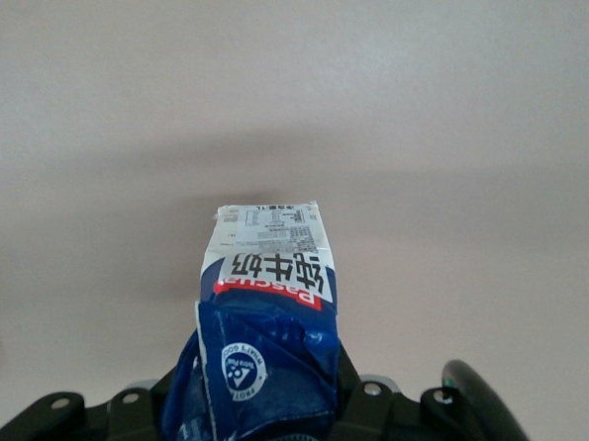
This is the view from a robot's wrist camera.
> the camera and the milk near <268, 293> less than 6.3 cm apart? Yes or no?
no
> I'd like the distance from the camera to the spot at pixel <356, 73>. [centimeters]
Roughly 40.0 cm.
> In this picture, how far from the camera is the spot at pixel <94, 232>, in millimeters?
It's roughly 459 mm from the lens.
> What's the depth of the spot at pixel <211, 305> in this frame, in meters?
Close to 0.138 m.
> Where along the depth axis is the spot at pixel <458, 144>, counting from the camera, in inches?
Roughly 16.5 in.
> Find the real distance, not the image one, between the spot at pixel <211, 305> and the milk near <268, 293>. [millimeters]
Around 25 mm, point to point.
